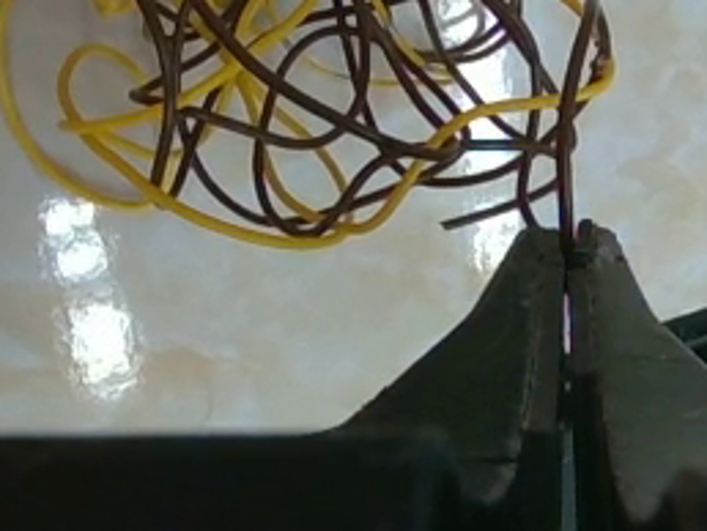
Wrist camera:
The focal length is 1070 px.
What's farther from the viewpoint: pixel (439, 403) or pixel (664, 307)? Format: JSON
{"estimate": "pixel (664, 307)"}
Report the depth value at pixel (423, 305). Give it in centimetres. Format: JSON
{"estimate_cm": 25.7}
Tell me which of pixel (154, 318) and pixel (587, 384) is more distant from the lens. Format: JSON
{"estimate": "pixel (154, 318)"}
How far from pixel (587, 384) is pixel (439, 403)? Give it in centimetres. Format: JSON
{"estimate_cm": 1.3}
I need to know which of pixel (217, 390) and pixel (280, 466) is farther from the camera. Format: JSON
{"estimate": "pixel (217, 390)"}
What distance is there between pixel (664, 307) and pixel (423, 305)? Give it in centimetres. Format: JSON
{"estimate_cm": 6.9}
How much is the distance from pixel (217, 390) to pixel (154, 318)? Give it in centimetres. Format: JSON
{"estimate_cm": 2.2}
